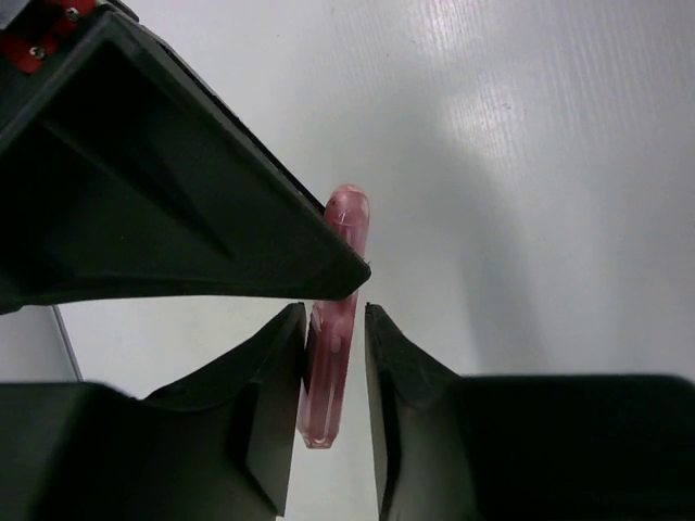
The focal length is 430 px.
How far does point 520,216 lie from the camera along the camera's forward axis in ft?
0.980

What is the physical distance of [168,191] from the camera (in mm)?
98

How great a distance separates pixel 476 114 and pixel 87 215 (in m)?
0.265

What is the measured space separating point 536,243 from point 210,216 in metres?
0.256

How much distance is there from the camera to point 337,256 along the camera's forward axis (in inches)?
4.41

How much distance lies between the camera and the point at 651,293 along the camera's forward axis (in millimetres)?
275

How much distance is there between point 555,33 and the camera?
0.880ft

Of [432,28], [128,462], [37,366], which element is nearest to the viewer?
[128,462]

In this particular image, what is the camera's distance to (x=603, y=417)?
0.106 feet

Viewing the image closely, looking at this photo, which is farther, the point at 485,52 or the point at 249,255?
the point at 485,52

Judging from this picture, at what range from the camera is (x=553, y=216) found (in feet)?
0.952

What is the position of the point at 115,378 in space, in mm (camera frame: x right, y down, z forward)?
(-293, 145, 524)

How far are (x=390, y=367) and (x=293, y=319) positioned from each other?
0.046 metres

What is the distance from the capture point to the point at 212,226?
0.338 ft

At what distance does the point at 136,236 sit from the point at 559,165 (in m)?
0.269

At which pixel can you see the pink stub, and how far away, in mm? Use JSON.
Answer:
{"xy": [331, 358], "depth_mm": 136}

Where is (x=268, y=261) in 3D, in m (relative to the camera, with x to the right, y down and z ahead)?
(-0.021, 0.000, 0.109)

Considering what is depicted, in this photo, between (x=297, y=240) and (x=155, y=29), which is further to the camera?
(x=155, y=29)
